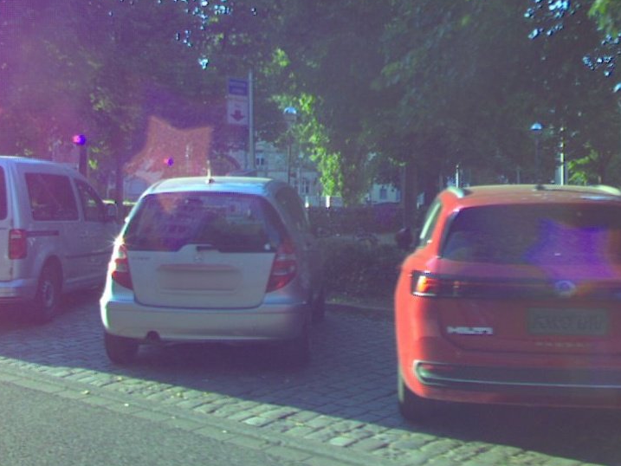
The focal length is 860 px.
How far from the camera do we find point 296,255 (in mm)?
6963

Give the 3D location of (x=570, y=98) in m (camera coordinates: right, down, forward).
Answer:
(2.71, -1.39, 9.19)

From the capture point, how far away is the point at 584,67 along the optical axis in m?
9.69

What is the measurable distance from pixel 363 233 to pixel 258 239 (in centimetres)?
644

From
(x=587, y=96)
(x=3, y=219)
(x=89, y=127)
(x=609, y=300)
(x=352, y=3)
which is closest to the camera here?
(x=609, y=300)

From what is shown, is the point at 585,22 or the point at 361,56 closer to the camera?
the point at 585,22

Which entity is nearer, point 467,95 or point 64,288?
point 467,95

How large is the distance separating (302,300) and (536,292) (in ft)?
8.88

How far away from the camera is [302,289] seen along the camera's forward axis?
6985mm

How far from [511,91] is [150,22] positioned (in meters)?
14.2

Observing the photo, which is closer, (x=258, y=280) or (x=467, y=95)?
(x=258, y=280)

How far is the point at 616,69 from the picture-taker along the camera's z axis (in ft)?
36.7

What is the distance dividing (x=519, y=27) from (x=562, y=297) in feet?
19.6

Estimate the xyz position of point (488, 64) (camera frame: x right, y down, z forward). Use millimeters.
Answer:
(1776, -1647, 8688)

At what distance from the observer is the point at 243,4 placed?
29.5 m

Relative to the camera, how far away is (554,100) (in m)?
10.8

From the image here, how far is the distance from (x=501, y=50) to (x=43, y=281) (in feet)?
18.7

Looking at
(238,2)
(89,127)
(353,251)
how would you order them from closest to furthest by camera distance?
(353,251) < (89,127) < (238,2)

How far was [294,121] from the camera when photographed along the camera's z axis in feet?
82.0

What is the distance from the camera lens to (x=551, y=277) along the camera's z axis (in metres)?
4.62

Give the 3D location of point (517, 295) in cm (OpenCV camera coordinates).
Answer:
(108, 31, 462)

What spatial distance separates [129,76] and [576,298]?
1896cm

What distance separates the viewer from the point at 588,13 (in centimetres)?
848
